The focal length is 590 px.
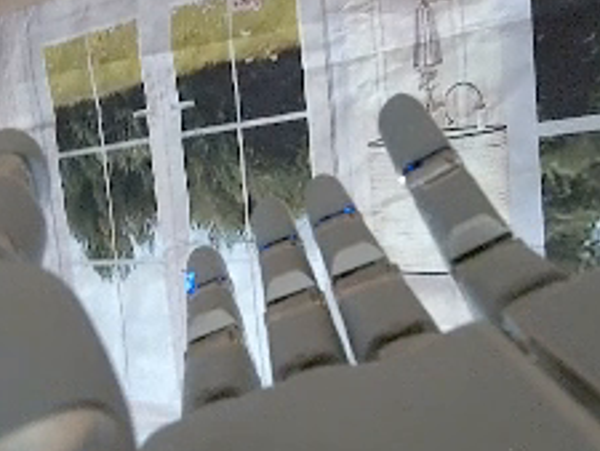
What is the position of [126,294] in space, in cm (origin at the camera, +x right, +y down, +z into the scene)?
(-21.4, 7.8, 69.4)

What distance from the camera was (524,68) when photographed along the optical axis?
50.6cm

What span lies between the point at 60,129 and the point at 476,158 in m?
0.483

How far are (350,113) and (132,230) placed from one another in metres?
0.288

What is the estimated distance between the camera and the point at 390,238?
0.557 metres

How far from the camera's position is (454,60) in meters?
0.524

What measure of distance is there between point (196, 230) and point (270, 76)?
6.77 inches

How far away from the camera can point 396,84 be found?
0.543 m

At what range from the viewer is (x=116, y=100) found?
665 mm

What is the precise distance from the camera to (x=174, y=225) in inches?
25.71

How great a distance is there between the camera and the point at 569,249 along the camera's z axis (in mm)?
504

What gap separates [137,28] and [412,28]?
29.9 centimetres

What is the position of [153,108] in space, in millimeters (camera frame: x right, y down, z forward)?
(-167, -121, 646)

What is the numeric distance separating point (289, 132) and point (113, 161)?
22.9 cm

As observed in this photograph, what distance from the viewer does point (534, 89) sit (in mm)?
504

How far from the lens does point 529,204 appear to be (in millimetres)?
510

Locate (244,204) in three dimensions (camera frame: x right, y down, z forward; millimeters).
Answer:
(-62, -20, 614)
